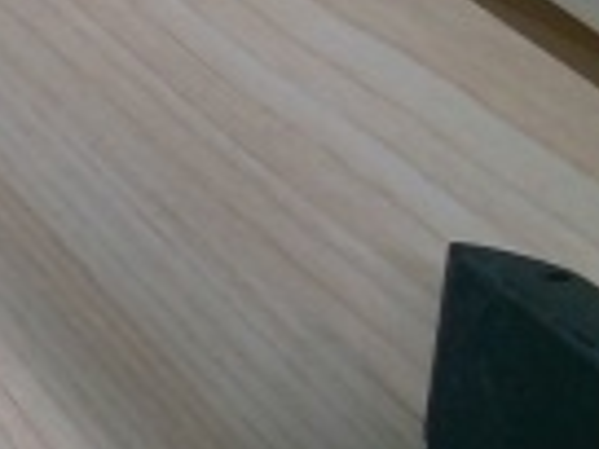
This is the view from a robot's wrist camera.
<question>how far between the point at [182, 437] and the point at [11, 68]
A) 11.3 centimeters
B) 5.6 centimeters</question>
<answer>B</answer>
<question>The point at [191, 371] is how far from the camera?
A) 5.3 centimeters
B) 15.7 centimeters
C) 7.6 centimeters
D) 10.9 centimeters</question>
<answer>D</answer>
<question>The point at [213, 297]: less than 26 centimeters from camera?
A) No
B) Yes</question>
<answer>B</answer>
